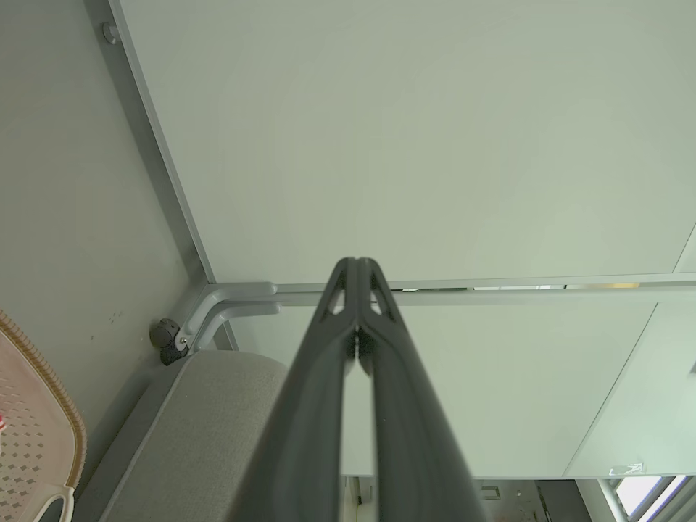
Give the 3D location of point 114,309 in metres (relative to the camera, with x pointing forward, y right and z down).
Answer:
(0.681, -0.455, 0.094)

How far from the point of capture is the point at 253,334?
3.400ft

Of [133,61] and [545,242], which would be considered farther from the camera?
[545,242]

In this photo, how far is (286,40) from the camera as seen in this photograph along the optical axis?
605 millimetres

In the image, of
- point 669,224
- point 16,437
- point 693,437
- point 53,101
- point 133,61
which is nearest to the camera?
point 16,437

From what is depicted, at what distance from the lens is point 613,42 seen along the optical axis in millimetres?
570

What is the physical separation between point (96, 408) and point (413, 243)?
2.346 feet

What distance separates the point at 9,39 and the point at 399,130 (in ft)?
2.069

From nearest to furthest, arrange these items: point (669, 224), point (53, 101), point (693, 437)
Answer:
1. point (53, 101)
2. point (669, 224)
3. point (693, 437)

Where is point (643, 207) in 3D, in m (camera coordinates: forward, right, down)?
(0.742, 0.636, -0.114)

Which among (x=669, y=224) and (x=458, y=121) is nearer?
(x=458, y=121)

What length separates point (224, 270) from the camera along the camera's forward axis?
3.005ft

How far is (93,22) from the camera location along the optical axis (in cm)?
61.4

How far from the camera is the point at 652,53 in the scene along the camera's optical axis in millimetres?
573

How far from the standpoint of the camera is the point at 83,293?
0.608 m

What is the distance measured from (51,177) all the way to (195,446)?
0.493 meters

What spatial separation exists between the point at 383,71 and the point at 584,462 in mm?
1614

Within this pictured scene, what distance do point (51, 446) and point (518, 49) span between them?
2.955ft

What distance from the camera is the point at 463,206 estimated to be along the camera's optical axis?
2.531 feet

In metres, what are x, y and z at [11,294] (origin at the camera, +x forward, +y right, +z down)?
(0.482, -0.478, 0.049)

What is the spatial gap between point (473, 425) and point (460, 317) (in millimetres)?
535

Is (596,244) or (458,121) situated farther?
(596,244)

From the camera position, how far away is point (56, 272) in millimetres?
556
